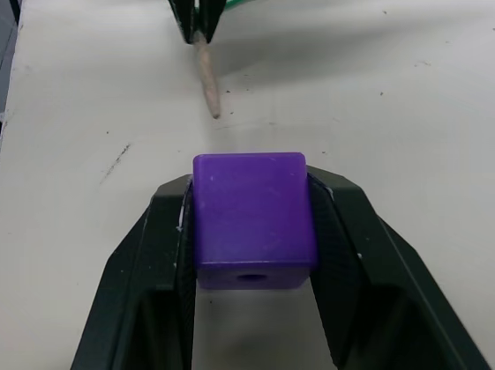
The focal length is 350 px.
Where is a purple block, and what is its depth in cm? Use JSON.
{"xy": [254, 233], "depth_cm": 7.8}
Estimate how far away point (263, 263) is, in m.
0.075
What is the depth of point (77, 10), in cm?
16.8
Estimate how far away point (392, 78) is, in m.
0.134
